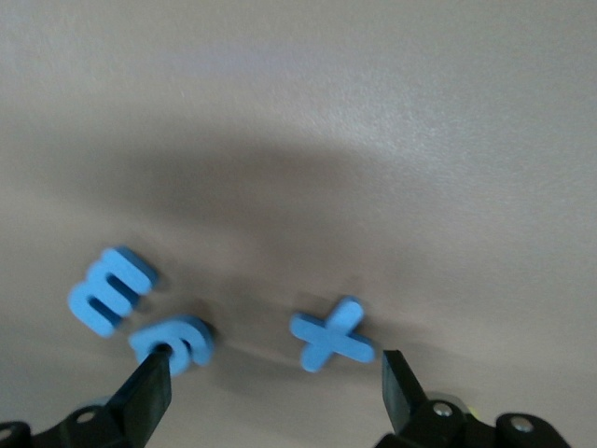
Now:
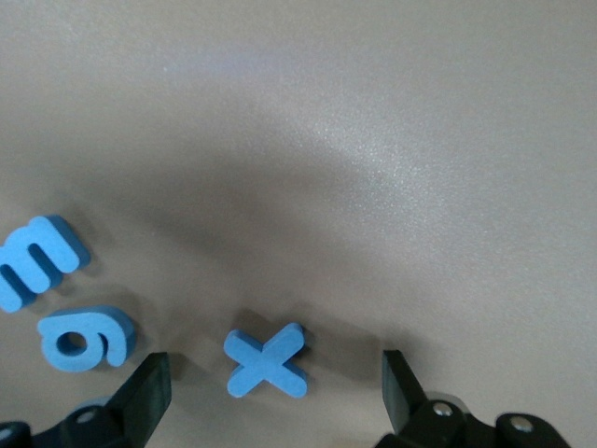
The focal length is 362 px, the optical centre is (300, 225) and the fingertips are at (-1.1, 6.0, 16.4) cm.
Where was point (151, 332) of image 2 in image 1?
[225, 330]
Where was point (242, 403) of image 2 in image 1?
[317, 376]
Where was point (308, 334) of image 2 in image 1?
[363, 303]
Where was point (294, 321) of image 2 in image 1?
[349, 294]
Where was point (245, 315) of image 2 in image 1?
[303, 297]
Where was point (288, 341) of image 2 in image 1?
[347, 313]
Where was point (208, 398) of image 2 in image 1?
[286, 376]
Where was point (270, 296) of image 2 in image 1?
[322, 275]
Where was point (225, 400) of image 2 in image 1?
[301, 376]
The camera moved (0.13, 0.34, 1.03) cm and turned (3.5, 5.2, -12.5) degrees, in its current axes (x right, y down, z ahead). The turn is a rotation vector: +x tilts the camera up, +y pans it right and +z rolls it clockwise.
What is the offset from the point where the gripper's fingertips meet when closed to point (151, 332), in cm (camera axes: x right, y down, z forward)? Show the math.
In image 1: (225, 330)
Lens distortion: small
Without the rotation = (225, 330) rotated by (-3.5, -5.2, 12.5) degrees = (164, 334)
Parallax in x = 164 − 151 = 13 px
Pixels from centre = 164 − 300 = -136 px
Depth = (focal length × move right − pixels from centre × move ahead) / parallax = (362 × 0.13 − (-136) × 1.03) / 13 = (47.06 − (-140.08)) / 13 = 187.14 / 13 = 14.4 cm
Right of the camera = (x − centre x) × depth / focal length = (151 − 300) × 14.4 / 362 = -5.9 cm
Down from the camera = (y − centre y) × depth / focal length = (332 − 225) × 14.4 / 362 = 4.3 cm
Offset = (right, down, depth) − fingertips = (-5.9, 4.3, 14.4) − (-1.1, 6.0, 16.4) = (-4.8, -1.7, -2.0) cm
Is that point where the fingertips would close? no
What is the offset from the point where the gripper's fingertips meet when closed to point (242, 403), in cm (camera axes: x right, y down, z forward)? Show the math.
In image 1: (317, 376)
Lens distortion: small
Without the rotation = (317, 376) rotated by (-3.5, -5.2, 12.5) degrees = (248, 400)
Parallax in x = 248 − 242 = 6 px, too small to triangulate
Depth ≈ 15.1 cm
Right of the camera = (x − centre x) × depth / focal length = (242 − 300) × 15.1 / 362 = -2.4 cm
Down from the camera = (y − centre y) × depth / focal length = (403 − 225) × 15.1 / 362 = 7.4 cm
Offset = (right, down, depth) − fingertips = (-2.4, 7.4, 15.1) − (-1.1, 6.0, 16.4) = (-1.3, 1.4, -1.3) cm
Is that point where the fingertips would close? maybe
